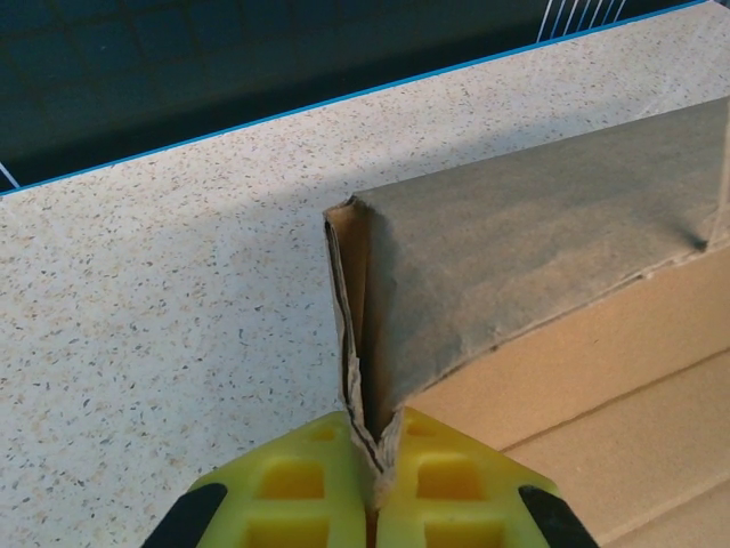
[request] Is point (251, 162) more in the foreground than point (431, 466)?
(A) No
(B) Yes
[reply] (A) No
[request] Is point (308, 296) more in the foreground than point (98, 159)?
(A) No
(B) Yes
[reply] (B) Yes
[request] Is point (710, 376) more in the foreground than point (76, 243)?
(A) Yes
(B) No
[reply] (A) Yes
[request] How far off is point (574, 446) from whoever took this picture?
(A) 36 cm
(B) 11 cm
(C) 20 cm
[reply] (C) 20 cm
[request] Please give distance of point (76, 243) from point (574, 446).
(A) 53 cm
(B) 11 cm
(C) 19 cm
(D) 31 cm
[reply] (D) 31 cm
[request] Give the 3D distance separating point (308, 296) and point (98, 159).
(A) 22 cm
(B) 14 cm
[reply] (A) 22 cm
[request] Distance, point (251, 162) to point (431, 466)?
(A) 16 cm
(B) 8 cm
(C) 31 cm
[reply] (C) 31 cm
